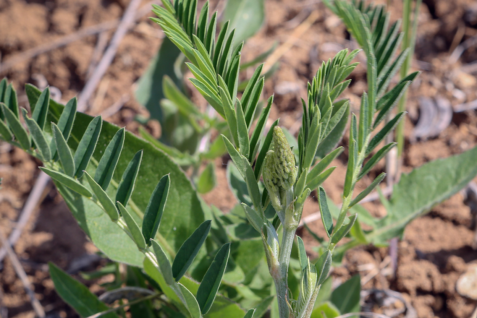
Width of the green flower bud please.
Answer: 0.7 cm wide.
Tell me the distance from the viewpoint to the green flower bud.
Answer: Depth: 15.2 cm.
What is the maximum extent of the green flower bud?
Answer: I'd say 1.8 cm.
